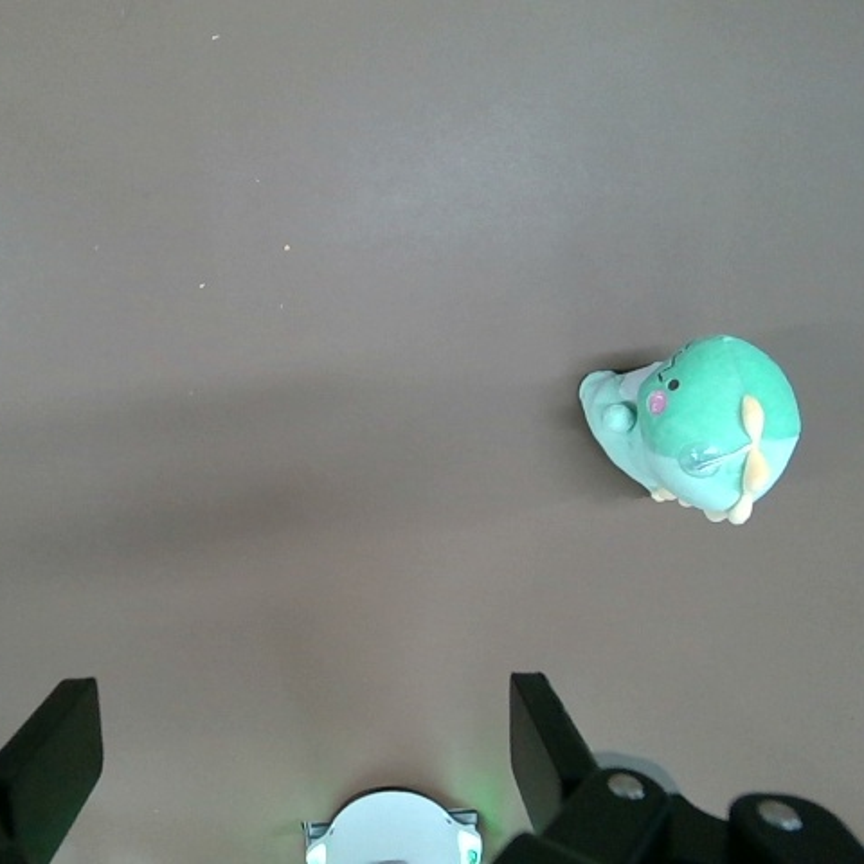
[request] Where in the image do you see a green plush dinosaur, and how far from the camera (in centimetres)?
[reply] [697, 425], 47.0 cm
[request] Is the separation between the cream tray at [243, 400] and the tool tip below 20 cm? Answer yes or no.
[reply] This image doesn't seem to have a cream tray in it.
